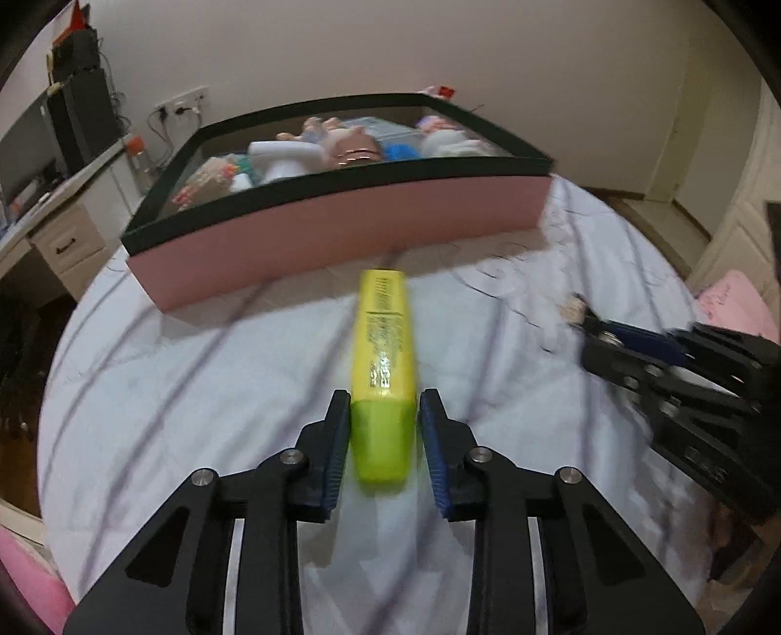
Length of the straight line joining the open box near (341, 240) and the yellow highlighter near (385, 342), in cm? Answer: The distance separating the open box near (341, 240) and the yellow highlighter near (385, 342) is roughly 7 cm.
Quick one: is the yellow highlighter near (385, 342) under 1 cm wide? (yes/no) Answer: no
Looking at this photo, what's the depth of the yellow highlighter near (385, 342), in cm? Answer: In camera coordinates, the yellow highlighter near (385, 342) has a depth of 13 cm.
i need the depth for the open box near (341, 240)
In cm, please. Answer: From where the picture was taken, the open box near (341, 240) is about 16 cm away.
